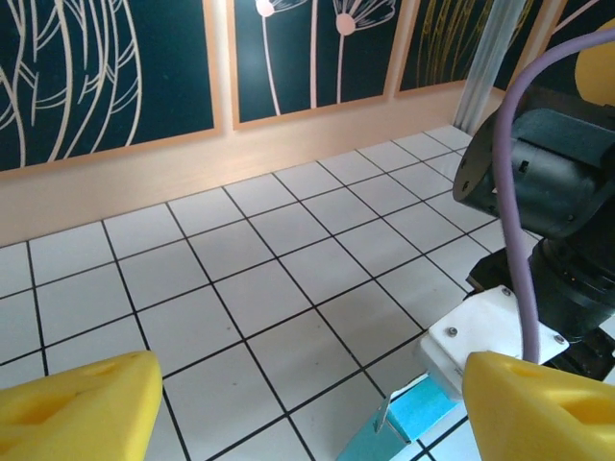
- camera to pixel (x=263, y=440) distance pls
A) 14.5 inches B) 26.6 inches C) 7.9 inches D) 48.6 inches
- A) 14.5 inches
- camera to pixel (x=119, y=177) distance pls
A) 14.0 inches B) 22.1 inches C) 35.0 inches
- B) 22.1 inches
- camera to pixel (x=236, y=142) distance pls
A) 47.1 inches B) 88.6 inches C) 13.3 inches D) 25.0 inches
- D) 25.0 inches
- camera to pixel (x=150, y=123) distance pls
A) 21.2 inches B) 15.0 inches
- A) 21.2 inches
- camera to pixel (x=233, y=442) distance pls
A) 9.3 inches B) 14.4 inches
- B) 14.4 inches
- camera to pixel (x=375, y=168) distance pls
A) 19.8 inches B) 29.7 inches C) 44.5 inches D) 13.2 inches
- B) 29.7 inches
